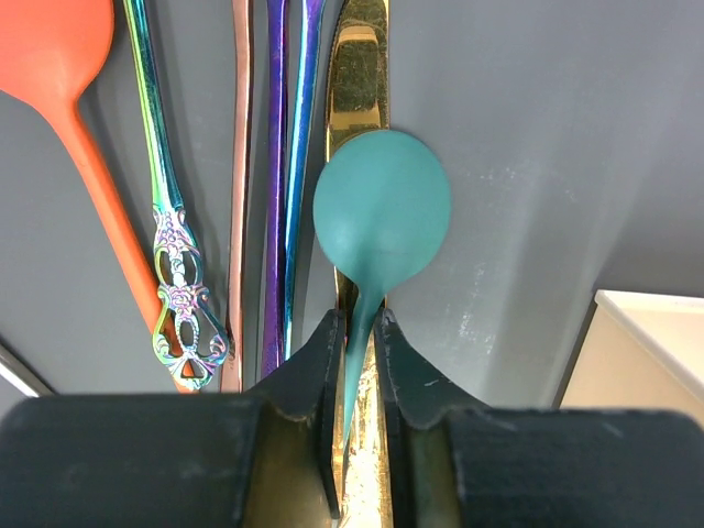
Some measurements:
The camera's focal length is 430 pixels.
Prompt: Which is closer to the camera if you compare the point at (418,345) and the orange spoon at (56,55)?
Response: Pretty sure it's the orange spoon at (56,55).

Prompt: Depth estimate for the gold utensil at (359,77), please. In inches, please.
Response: The camera is 4.6 inches from the gold utensil at (359,77).

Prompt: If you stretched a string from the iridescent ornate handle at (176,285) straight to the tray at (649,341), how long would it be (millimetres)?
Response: Somewhere around 145 millimetres.

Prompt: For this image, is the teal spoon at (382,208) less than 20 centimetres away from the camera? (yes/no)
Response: yes

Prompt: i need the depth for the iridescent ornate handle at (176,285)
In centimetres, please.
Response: Roughly 13.7 centimetres.

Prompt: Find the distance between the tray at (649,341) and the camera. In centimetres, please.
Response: Approximately 12.4 centimetres.

